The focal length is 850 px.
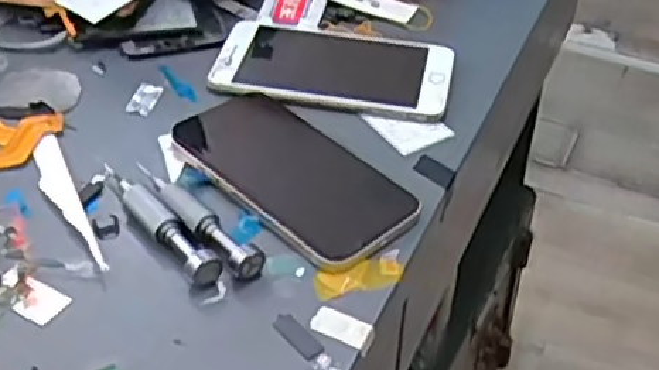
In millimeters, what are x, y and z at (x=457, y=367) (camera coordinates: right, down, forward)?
(149, 213, 985)

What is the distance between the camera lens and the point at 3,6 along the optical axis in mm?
615

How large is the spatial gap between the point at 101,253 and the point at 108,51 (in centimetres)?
19.5

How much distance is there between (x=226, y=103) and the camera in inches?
20.88

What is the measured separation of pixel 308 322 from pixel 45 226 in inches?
5.95

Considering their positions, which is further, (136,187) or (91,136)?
(91,136)

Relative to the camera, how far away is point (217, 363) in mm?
385

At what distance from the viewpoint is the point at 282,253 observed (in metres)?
0.44

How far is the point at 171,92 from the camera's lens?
0.56 meters

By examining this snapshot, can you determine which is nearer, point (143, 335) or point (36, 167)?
point (143, 335)

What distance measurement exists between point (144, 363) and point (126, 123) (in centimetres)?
18.7

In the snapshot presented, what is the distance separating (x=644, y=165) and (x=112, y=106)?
4.446ft

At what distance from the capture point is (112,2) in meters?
0.59

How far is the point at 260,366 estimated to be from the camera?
38.4 centimetres

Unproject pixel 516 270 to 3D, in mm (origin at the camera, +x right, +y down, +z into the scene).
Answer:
(236, 108, 1060)

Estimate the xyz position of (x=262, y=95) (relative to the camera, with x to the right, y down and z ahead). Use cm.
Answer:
(-4.2, -5.7, 53.5)

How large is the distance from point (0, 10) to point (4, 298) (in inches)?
10.87

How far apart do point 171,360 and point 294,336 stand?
0.06 m

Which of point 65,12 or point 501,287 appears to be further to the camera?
point 501,287

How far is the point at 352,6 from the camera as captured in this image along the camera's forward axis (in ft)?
2.09

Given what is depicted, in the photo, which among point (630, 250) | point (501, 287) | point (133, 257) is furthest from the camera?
point (630, 250)

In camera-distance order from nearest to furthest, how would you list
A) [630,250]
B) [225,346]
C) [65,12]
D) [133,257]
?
[225,346] < [133,257] < [65,12] < [630,250]

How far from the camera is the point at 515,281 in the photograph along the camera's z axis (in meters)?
1.08
